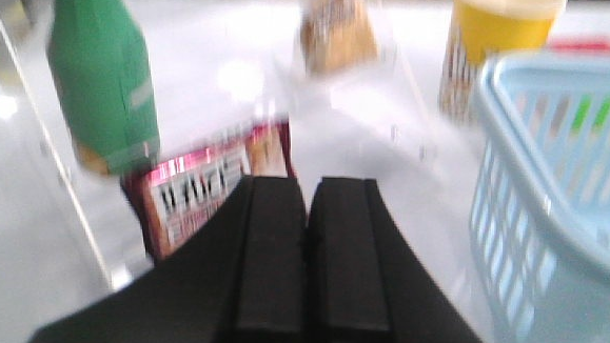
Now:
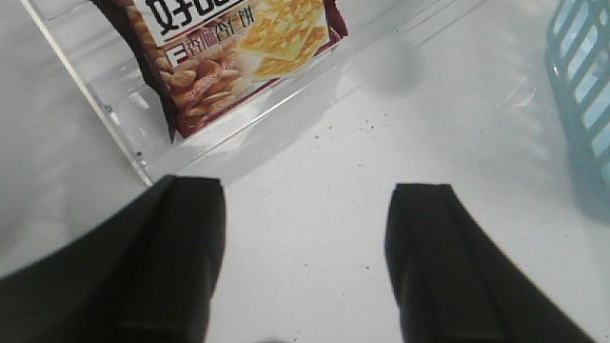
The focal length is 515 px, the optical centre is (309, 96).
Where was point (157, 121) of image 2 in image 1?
hidden
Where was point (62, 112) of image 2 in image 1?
[64, 284]
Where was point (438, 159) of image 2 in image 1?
hidden
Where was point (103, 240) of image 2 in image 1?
on the gripper
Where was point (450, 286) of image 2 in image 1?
on the gripper
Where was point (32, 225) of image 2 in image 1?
out of view
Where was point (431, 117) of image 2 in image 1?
hidden
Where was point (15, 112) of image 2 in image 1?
[23, 283]
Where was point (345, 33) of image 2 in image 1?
hidden
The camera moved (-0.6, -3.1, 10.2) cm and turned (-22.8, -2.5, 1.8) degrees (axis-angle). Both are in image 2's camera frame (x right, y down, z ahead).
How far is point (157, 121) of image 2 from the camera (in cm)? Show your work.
In image 1: hidden, so can't triangulate
Depth ≈ 37.4 cm
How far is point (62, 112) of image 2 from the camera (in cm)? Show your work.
In image 1: (64, 284)
Lens distortion: small
With the camera's turn undone = (64, 284) rotated by (22.8, 2.5, -1.8) degrees = (108, 76)
Parallax in x = 108 - 62 = 46 px
Pixels from centre = 108 - 309 = -201 px
Depth = (focal length × move right - pixels from centre × move ahead) / parallax = (515 × (-0.6) - (-201) × 10.2) / 46 = (-309 - (-2050.2)) / 46 = 1741.2 / 46 = 37.9 cm
